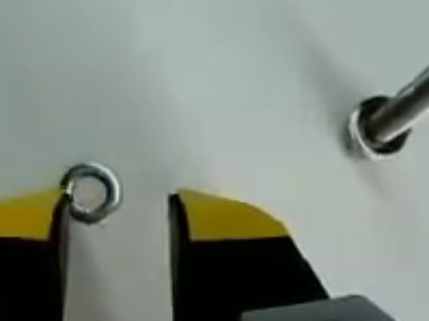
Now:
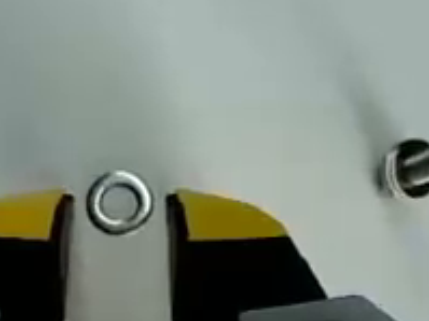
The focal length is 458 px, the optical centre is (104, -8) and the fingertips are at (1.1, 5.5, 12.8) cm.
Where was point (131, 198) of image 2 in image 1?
[101, 187]
